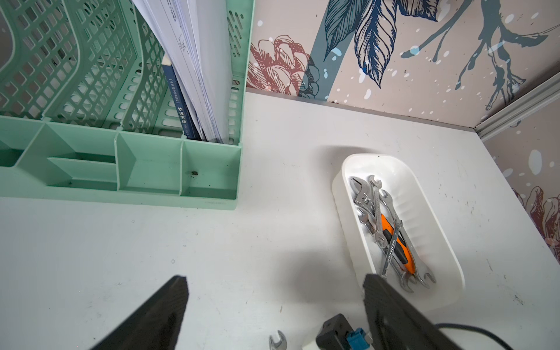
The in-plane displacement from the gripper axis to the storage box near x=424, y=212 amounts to 10.8 inches right and 5.5 inches down.
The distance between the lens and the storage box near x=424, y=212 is 14.3 inches.
